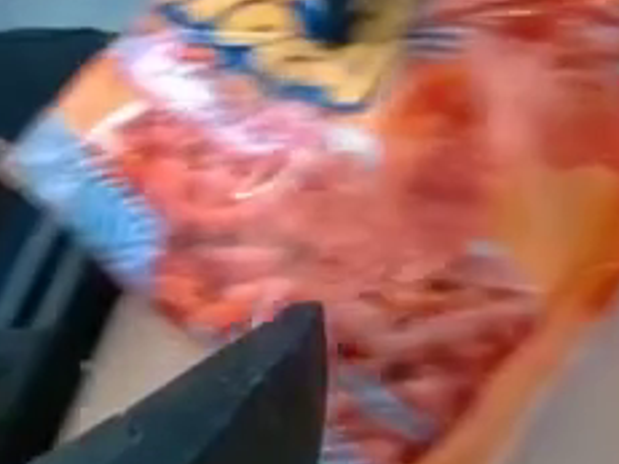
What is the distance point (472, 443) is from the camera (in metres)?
0.118

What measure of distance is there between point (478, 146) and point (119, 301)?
10.2 cm

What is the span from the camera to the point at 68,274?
0.197 meters

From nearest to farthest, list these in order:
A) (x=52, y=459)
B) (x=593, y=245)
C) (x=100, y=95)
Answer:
(x=52, y=459)
(x=593, y=245)
(x=100, y=95)

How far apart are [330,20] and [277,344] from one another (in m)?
0.068

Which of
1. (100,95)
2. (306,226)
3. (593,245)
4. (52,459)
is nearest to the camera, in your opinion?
(52,459)

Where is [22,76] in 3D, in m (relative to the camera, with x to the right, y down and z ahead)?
(-0.147, -0.082, 0.485)

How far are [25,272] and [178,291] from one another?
0.069 metres

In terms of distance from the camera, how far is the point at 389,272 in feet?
0.416

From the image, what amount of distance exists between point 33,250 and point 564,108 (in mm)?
128

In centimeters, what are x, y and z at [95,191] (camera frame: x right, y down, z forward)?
(-3.6, -0.7, 15.7)

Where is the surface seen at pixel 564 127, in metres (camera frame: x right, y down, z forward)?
(0.036, -0.015, 0.119)

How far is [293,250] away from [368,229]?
0.013 meters

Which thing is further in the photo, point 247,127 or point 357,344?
point 247,127

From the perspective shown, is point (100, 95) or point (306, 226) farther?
point (100, 95)

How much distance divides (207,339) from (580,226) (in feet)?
0.196

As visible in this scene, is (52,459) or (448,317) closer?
(52,459)

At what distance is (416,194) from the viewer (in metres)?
0.128

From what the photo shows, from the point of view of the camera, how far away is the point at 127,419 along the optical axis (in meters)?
0.078

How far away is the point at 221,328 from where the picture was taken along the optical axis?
0.137 m

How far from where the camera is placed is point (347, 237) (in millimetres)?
132

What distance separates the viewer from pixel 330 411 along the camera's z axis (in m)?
0.125

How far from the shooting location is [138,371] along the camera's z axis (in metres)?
0.183
